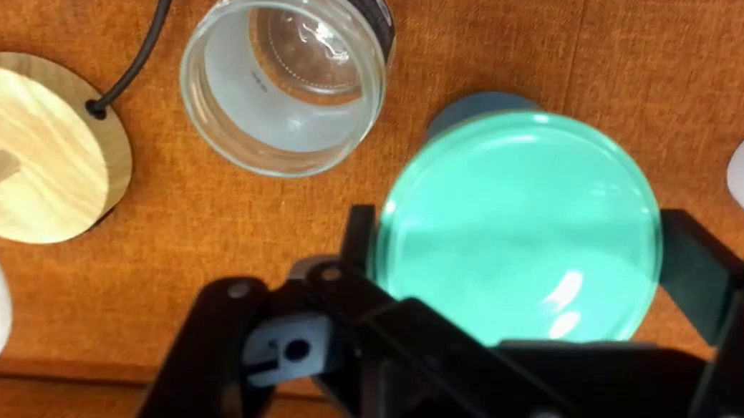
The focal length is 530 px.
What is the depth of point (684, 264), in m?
0.143
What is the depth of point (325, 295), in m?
0.107
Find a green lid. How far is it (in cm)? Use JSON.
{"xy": [518, 237], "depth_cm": 15.0}
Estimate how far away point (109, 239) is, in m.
0.396
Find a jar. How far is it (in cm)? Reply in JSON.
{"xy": [289, 48], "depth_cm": 28.6}
